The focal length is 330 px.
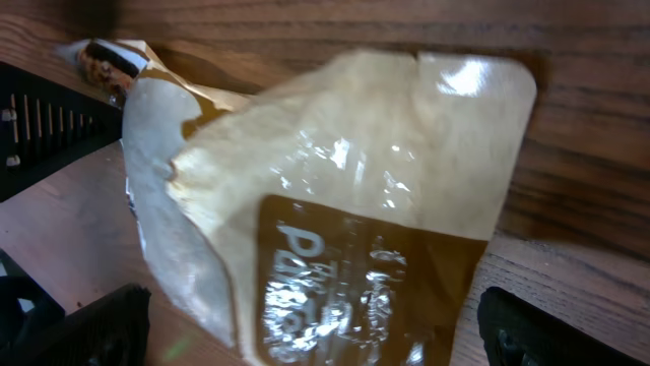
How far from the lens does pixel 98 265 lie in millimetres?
347

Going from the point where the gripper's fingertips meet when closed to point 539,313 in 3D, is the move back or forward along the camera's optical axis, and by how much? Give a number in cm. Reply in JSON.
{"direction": "back", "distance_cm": 2.0}

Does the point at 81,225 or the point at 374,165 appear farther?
the point at 81,225

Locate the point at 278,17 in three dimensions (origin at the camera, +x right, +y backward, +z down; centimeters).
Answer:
(-1.7, -12.7, -6.3)

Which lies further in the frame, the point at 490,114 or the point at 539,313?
the point at 490,114

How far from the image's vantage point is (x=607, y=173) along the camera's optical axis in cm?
8.9

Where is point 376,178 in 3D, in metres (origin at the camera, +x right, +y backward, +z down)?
(0.018, -0.110, -0.001)

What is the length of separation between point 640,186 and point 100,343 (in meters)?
0.139

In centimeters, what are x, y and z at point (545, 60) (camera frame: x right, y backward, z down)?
(6.0, -8.8, -3.3)

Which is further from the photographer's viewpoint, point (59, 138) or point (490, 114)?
point (59, 138)

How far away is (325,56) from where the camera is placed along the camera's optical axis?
122mm

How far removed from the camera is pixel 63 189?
0.323 metres

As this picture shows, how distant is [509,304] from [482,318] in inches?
0.61

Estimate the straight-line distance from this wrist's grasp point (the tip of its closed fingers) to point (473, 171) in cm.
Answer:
6.2

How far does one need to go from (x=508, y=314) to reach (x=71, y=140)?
8.34 inches

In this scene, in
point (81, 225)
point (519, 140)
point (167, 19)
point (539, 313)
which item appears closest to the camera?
point (539, 313)

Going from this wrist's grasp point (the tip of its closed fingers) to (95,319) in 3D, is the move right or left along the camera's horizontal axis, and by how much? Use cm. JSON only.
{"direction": "left", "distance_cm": 5.0}

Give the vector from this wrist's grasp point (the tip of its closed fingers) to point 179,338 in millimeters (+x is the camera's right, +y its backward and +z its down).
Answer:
(-128, -200, 106)

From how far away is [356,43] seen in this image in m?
0.114

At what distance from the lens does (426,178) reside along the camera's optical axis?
10.7cm

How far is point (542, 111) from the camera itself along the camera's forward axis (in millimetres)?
92

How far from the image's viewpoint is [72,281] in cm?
42.4

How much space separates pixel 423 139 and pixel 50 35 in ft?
0.889

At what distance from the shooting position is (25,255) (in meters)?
0.521

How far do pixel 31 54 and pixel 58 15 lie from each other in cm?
6.9

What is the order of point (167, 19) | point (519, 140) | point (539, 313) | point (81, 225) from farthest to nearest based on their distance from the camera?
point (81, 225), point (167, 19), point (519, 140), point (539, 313)

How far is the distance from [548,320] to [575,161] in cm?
4.7
